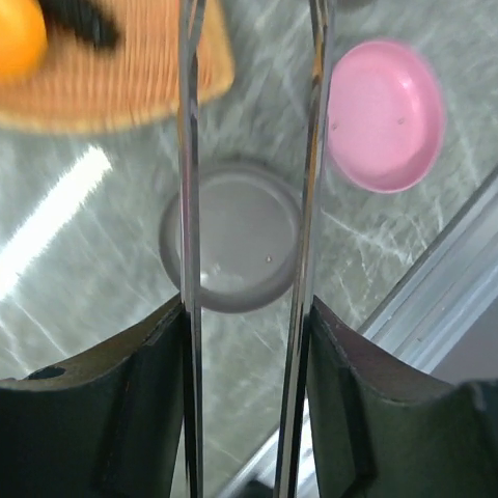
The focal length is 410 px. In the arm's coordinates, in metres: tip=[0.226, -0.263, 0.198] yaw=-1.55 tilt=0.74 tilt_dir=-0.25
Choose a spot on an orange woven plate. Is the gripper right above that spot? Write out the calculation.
Orange woven plate: at (85, 90)
Spot straight below the gripper: (207, 235)
Error right in the image: about -0.081 m
Error up in the image: about 0.102 m
Image right, in the arm's axes = (cos(yaw), sin(yaw)) = (cos(-1.55), sin(-1.55)) = (0.021, -1.000)
Image up, in the arm's axes = (-sin(yaw), cos(yaw)) = (1.000, 0.021)
Move = error right * image right + error up * image up = -0.081 * (0.021, -1.000) + 0.102 * (1.000, 0.021) = (0.100, 0.083) m
New position = tip + move = (0.226, -0.263) + (0.100, 0.083) = (0.326, -0.180) m
Length of the move = sqrt(0.100^2 + 0.083^2) = 0.130 m
Lined up (within 0.02 m)? 0.130 >= 0.02, so no
